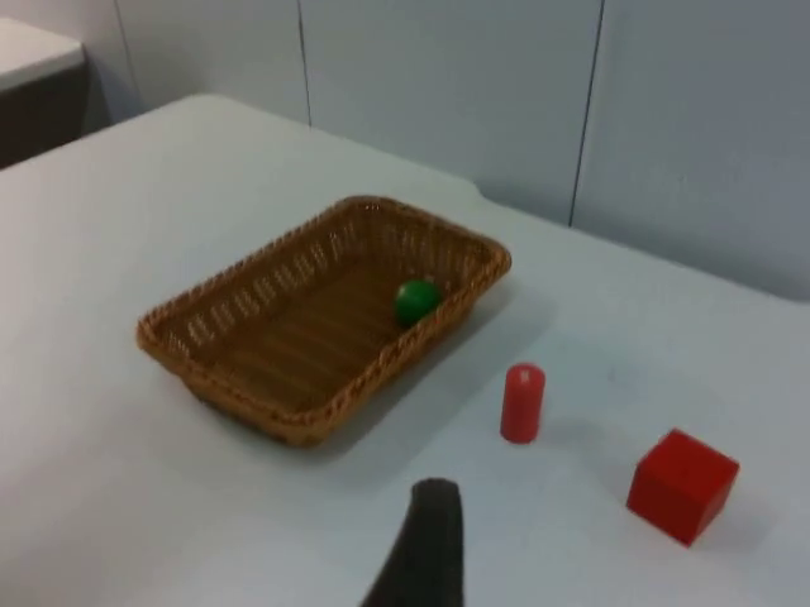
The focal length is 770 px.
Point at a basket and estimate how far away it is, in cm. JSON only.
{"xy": [242, 396], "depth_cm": 54.5}
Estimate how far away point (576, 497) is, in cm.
55.0
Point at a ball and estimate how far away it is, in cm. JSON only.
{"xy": [417, 302], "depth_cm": 66.1}
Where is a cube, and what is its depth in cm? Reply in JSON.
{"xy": [682, 483], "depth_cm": 49.9}
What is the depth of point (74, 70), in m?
1.351
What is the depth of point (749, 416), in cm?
61.4
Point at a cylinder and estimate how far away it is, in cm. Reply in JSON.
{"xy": [522, 402], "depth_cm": 56.3}
